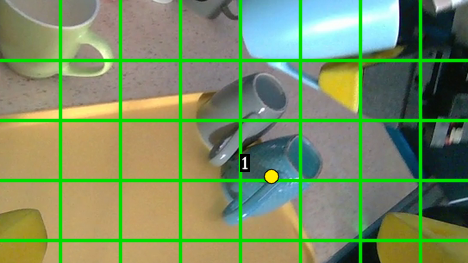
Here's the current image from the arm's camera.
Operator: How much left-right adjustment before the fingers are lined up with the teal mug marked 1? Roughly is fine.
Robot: Right: 63 mm
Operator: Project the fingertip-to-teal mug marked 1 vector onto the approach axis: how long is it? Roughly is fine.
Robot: Approx. 216 mm
